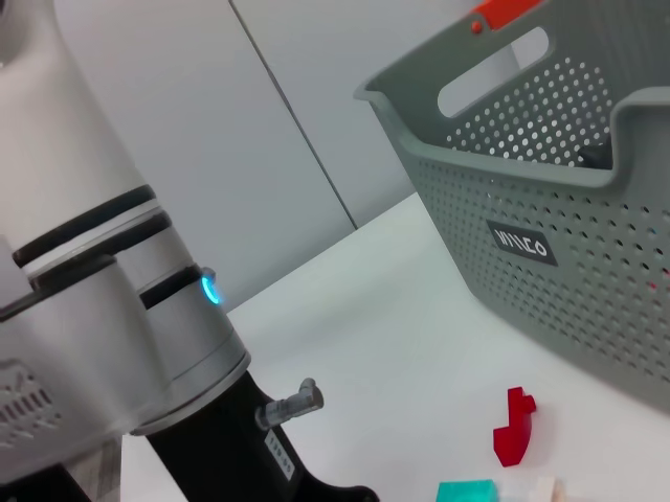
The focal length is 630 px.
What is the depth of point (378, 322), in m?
0.566
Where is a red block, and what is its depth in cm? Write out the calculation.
Pixel: (510, 439)
Edges: (502, 466), (523, 393)
Apparent span = √((523 - 502)² + (466 - 393)²) = 76 px
Real span ≈ 4.6 cm
Depth = focal length · real span / apparent span = 630 · 4.6 / 76 = 38.1 cm
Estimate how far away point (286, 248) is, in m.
0.789
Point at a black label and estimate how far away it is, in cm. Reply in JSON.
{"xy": [525, 243], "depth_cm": 34.8}
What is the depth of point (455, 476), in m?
0.378
